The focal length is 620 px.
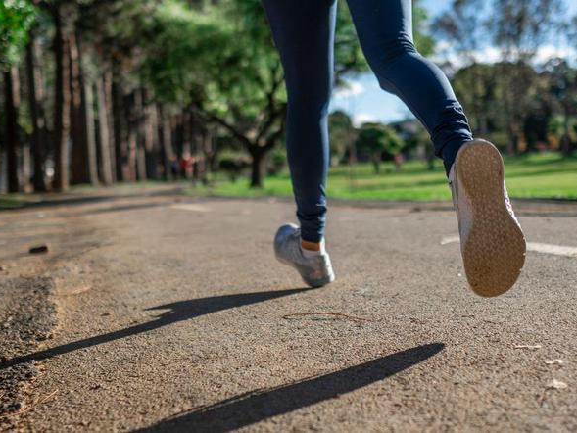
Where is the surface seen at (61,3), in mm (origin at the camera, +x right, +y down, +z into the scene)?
(-8992, -8432, 24840)

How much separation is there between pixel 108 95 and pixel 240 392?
39329mm

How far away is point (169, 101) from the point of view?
25560 millimetres

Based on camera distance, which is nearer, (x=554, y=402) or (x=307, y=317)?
(x=554, y=402)

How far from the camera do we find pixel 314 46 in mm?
2327

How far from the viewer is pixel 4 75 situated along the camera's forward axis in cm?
2404

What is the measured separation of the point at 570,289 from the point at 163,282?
1.78 metres

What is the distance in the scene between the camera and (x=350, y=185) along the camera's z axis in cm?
2127

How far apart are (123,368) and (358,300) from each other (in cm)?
90

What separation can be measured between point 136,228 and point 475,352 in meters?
5.47

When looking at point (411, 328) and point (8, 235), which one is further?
point (8, 235)

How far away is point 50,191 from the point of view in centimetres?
2521

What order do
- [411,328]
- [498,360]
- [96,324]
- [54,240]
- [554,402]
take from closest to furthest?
[554,402], [498,360], [411,328], [96,324], [54,240]

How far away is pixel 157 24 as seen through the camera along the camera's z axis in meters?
25.6

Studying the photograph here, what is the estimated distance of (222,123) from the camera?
2579cm

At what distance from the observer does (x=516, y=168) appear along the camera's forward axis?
89.6 feet

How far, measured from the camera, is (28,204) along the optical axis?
15.4 metres

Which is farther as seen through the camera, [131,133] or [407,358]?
[131,133]

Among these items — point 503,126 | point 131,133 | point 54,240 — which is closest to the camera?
point 54,240

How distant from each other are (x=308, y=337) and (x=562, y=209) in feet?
16.5

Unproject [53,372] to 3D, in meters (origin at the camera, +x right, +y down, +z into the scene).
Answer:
(-0.63, 0.42, 1.68)

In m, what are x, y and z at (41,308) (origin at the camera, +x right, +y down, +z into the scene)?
(-0.98, 0.36, 2.49)

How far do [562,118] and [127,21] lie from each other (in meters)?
64.8
